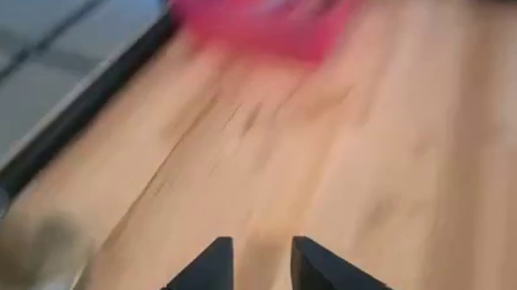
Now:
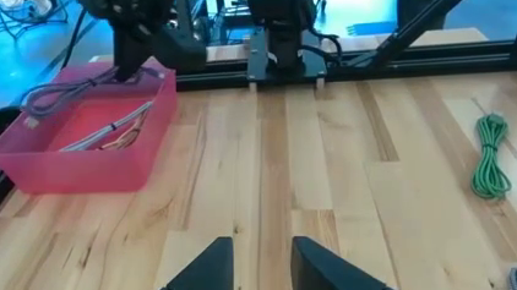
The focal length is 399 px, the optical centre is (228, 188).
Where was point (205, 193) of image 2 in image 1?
[389, 94]
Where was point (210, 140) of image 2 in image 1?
[402, 36]
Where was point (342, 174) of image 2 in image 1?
out of view
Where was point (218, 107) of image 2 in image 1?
[417, 0]
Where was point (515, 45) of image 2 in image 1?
out of view
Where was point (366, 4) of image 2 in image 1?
out of view
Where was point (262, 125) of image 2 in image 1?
[470, 35]
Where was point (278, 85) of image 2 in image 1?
out of view
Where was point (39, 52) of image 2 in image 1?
out of view
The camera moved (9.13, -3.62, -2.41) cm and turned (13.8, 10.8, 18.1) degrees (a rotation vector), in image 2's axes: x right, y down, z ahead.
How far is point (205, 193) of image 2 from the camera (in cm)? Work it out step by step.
In image 1: (389, 94)
Lens distortion: small
Without the rotation = (389, 94) rotated by (-13.8, -10.8, -18.1) degrees = (284, 163)
Disparity in x = 284 − 205 = 79 px
Pixels from centre = 284 − 228 = 56 px
Depth = (focal length × move right − pixels from centre × move ahead) / disparity = (399 × 9.13 − 56 × (-2.41)) / 79 = (3642.87 − (-134.96)) / 79 = 3777.83 / 79 = 47.8 cm
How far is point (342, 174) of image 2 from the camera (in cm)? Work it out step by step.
In image 1: out of view, so can't triangulate
Depth by eye ≈ 46.7 cm
